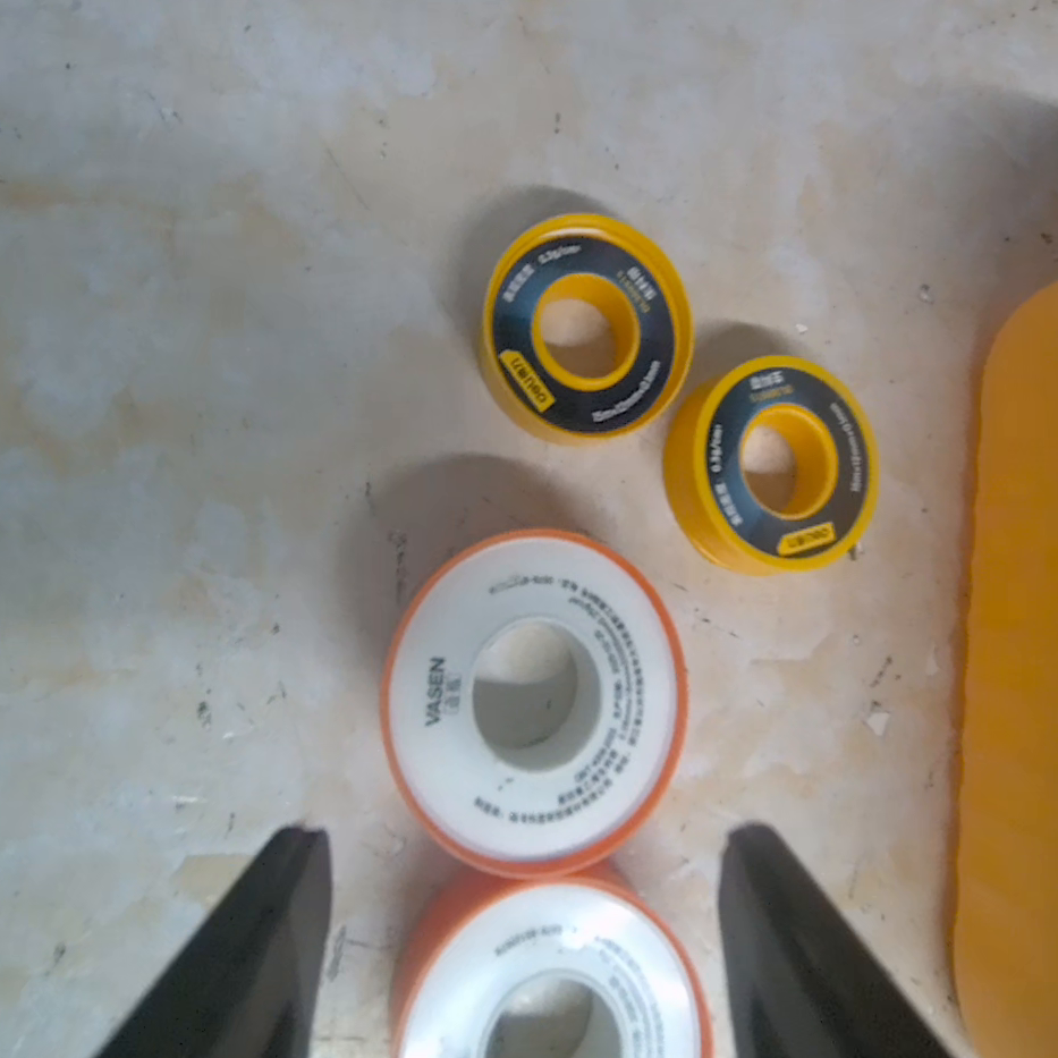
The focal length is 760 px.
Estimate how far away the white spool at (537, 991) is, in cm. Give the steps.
Actual size ≈ 6.5 cm
Opposite edges: (407, 991), (697, 991)
Apparent size = 697 − 407 = 290 px
Distance = focal length × actual size ÷ apparent size = 760 × 6.5 ÷ 290 = 17.0 cm
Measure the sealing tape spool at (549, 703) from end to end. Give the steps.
Actual size ≈ 7.2 cm
Opposite edges: (381, 703), (686, 703)
Apparent size = 686 − 381 = 305 px
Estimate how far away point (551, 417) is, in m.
0.194
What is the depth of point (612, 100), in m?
0.228
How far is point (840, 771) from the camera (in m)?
0.211
